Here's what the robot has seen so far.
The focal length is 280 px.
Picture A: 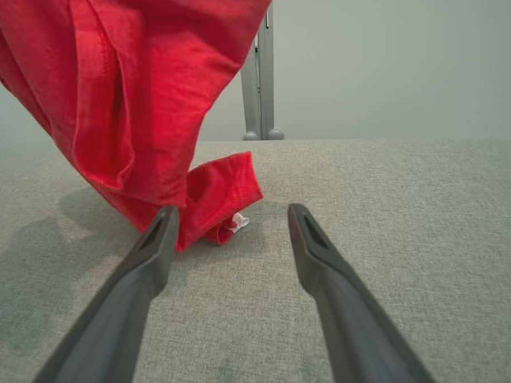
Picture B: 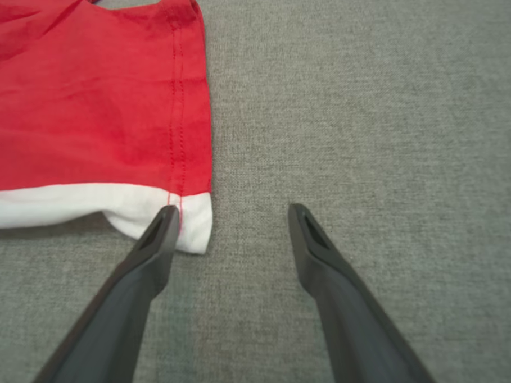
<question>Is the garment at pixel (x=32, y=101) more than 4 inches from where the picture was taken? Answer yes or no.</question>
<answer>Yes.</answer>
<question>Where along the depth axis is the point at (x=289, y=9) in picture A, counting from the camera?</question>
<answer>Depth: 20.1 inches.</answer>
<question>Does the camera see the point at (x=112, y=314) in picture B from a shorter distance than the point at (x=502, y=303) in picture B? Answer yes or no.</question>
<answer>Yes.</answer>
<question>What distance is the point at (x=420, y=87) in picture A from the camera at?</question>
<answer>I'd estimate 21.9 inches.</answer>
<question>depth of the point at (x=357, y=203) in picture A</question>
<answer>The camera is 10.2 inches from the point at (x=357, y=203) in picture A.</answer>
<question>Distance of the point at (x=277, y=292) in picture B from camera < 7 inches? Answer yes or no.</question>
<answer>Yes.</answer>
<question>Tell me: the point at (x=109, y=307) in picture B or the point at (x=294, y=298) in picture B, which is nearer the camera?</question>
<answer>That's the point at (x=109, y=307) in picture B.</answer>
